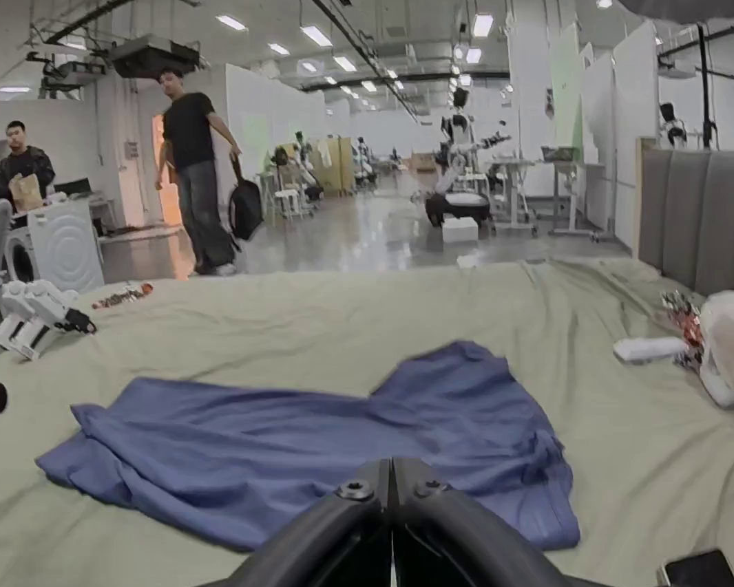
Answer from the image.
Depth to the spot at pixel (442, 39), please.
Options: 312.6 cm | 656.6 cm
656.6 cm
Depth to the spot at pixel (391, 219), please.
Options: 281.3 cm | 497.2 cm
497.2 cm
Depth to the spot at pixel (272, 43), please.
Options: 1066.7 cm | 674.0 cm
674.0 cm
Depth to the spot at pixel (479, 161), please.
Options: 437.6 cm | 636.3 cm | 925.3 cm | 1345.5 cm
437.6 cm
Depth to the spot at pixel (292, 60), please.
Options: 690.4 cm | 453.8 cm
690.4 cm
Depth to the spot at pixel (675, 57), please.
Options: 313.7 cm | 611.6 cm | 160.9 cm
611.6 cm
